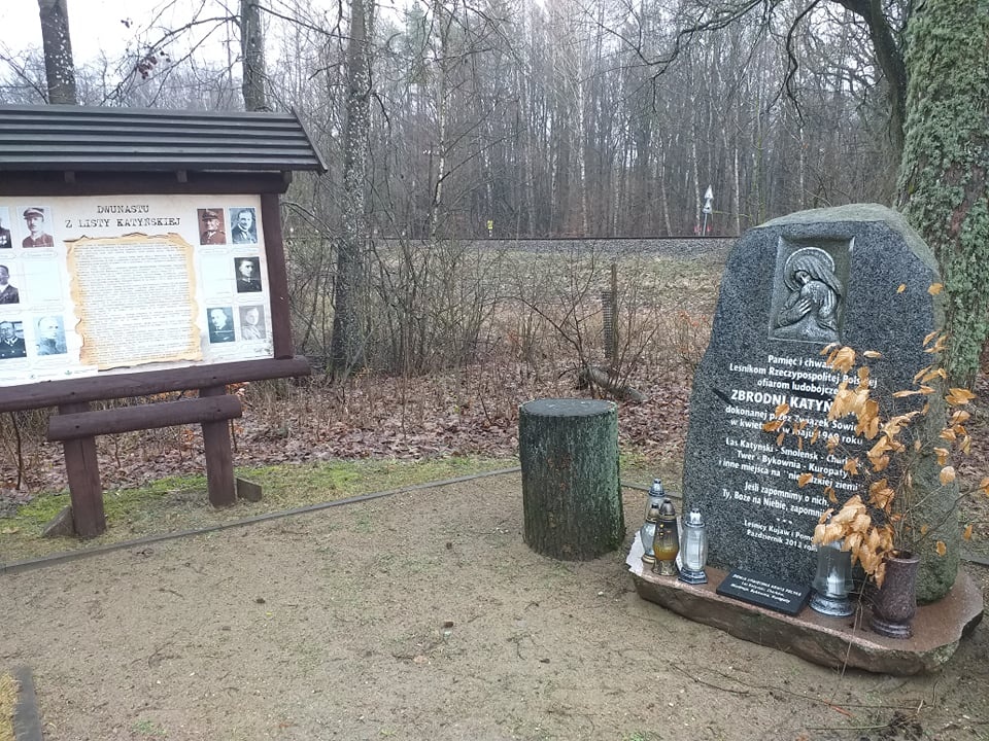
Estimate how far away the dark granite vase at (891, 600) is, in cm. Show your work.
Edges: (902, 550), (889, 637)
True size ≈ 35.4 cm
Size in the image = sqrt((902 - 889)^2 + (637 - 550)^2) = 88 px
Focal length ≈ 740 px
Distance = focal length * true size / size in the image = 740 * 35.4 / 88 = 297.7 cm
